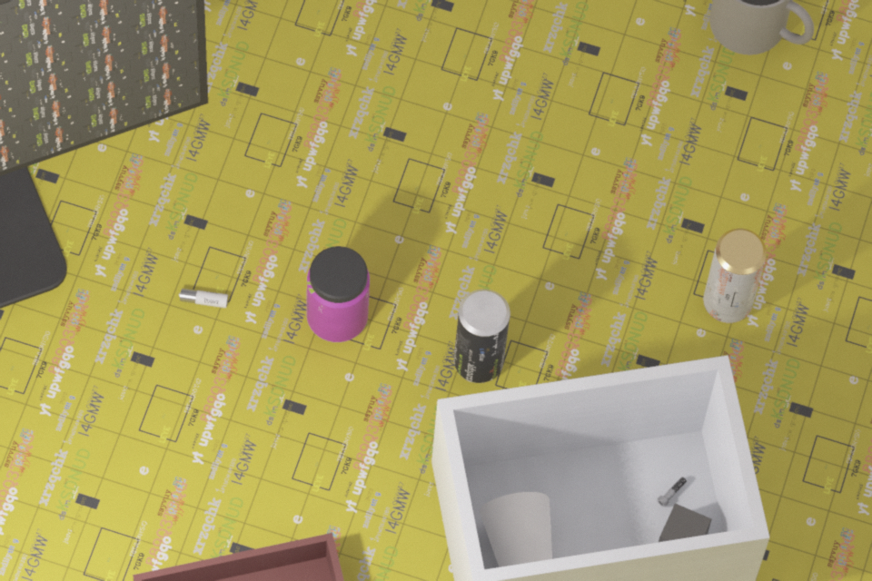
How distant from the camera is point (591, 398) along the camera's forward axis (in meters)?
3.931

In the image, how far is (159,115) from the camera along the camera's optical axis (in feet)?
13.237

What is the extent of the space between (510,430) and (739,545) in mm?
279

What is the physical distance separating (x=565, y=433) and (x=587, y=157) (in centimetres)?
35.3

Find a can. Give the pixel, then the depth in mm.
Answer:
[734,275], 4014 mm

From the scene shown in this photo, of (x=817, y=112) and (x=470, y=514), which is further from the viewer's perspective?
(x=817, y=112)

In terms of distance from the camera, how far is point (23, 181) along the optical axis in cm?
415.5

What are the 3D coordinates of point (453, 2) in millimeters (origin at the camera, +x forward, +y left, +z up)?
(4275, -20, 319)

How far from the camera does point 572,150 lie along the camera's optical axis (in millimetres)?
4206

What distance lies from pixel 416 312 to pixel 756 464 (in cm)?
39.5

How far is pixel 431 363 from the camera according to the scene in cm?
409.7

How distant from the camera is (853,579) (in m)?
4.014

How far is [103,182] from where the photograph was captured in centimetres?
416.9

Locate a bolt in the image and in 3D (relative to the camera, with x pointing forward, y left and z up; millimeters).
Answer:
(671, 492), at (4033, -246, -211)

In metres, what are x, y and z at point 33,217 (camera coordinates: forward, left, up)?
(4.138, 0.431, 0.078)

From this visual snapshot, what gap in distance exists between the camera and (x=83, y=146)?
13.217ft

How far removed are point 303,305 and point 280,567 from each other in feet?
0.981
